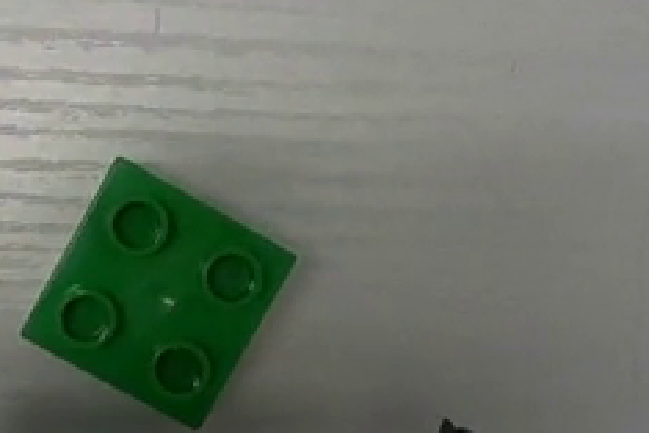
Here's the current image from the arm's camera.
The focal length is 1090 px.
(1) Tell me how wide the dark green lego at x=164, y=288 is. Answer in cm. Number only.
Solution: 3.1
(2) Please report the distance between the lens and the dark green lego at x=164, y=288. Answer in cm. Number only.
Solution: 16.6
